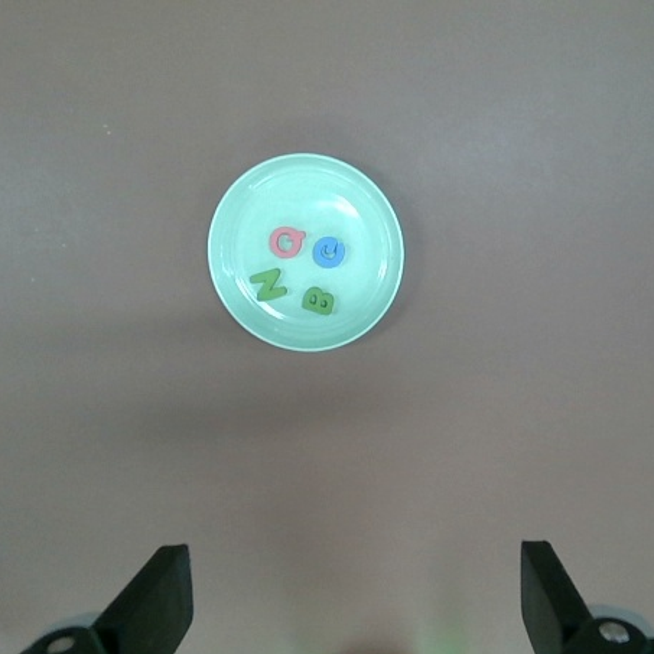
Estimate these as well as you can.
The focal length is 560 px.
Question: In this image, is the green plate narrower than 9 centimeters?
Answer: no

